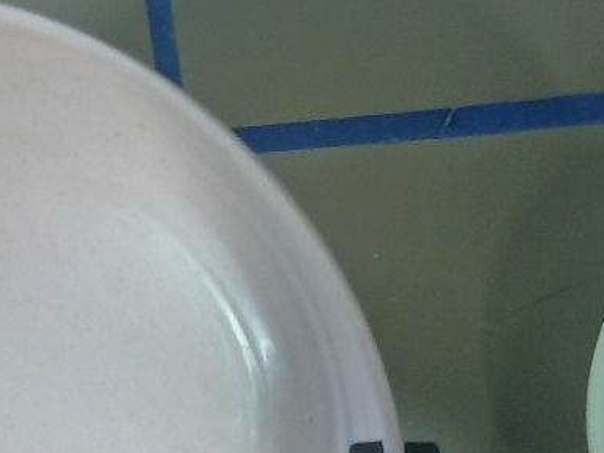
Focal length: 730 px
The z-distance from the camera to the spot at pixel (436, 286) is 25.9 cm.
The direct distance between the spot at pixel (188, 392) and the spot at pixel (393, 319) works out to 9.5 cm.
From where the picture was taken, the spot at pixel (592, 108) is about 22.8 cm away.
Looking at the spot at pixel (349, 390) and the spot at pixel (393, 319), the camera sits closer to the spot at pixel (349, 390).
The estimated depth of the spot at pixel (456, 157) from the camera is 24.5 cm.
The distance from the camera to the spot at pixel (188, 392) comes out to 19.7 cm.
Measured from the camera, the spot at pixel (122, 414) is 20.5 cm away.
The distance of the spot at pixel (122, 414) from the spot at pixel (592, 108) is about 16.9 cm.
